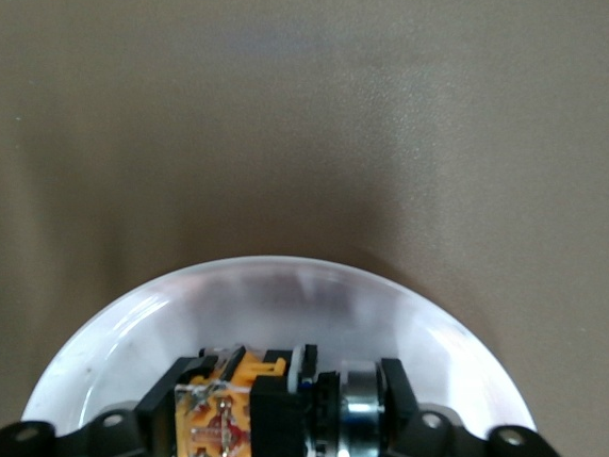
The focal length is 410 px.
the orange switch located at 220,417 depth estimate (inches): 5
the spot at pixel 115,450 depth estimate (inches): 4
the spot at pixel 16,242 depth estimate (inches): 6
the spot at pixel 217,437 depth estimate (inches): 5
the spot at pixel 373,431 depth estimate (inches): 5
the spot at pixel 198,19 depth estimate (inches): 6
